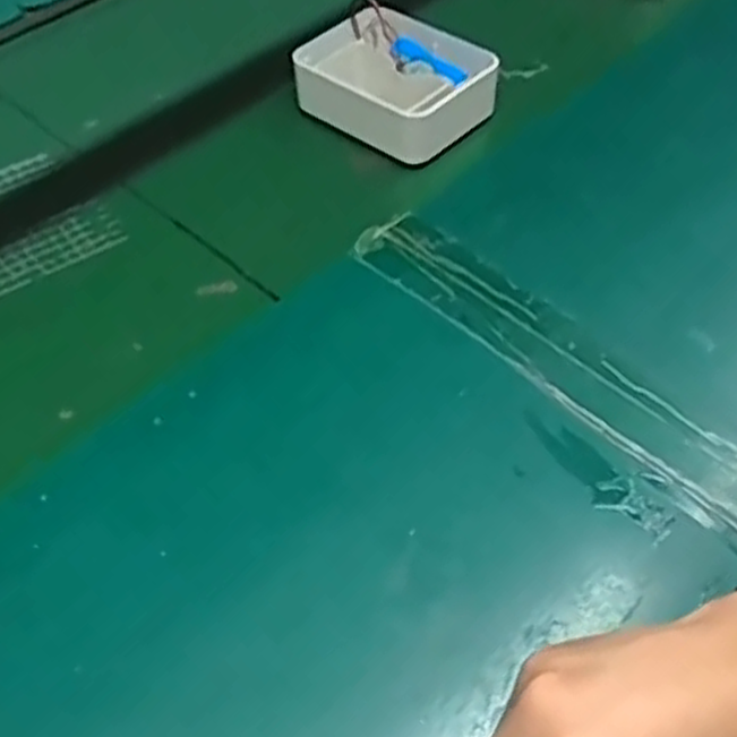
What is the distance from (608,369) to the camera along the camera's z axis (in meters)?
0.51

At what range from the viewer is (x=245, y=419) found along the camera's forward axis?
48.5 centimetres

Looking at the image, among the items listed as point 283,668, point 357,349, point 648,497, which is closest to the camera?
point 283,668

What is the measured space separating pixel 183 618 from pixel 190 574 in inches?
0.90

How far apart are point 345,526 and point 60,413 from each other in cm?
18.3

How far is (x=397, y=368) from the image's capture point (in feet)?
1.67

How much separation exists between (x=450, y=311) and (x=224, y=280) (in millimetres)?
148

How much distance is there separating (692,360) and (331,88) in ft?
1.05

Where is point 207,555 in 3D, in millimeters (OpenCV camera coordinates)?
(-81, 94, 431)

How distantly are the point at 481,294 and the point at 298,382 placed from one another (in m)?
0.13

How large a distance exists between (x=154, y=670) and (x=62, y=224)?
1.111ft

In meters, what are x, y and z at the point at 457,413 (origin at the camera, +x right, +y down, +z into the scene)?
(0.050, 0.026, 0.489)

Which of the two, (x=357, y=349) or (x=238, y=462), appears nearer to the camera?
(x=238, y=462)

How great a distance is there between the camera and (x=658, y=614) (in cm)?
41.7

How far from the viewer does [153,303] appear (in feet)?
1.83

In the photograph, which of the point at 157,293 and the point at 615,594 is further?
the point at 157,293

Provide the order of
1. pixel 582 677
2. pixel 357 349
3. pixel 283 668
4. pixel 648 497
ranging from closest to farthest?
pixel 582 677 < pixel 283 668 < pixel 648 497 < pixel 357 349

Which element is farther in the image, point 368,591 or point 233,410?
point 233,410

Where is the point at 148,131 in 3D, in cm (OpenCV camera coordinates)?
(-16.3, -17.4, 67.7)

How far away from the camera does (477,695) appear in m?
0.39

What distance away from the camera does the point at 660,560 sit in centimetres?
43.2

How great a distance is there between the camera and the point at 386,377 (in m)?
0.51

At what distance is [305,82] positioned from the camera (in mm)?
665
